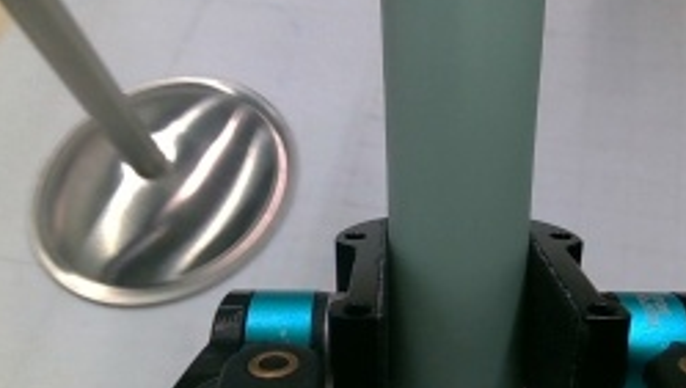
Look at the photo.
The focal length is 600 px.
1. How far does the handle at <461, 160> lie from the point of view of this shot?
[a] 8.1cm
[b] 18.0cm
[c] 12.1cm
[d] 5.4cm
a
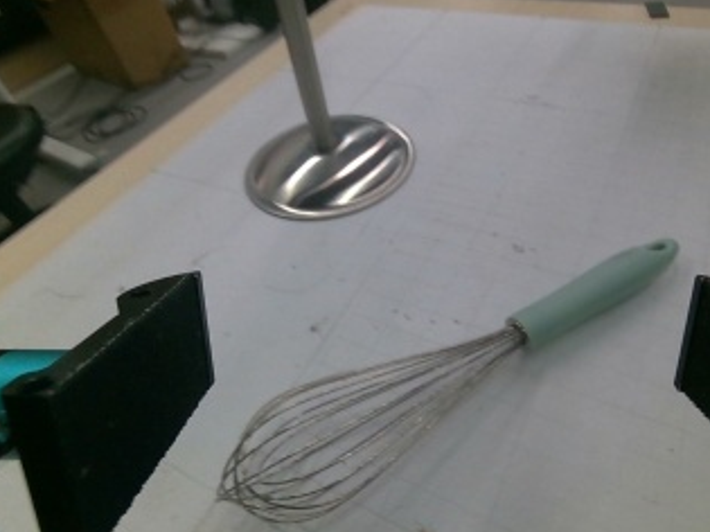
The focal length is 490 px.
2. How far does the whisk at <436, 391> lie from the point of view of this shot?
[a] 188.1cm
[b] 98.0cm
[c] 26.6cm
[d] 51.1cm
c
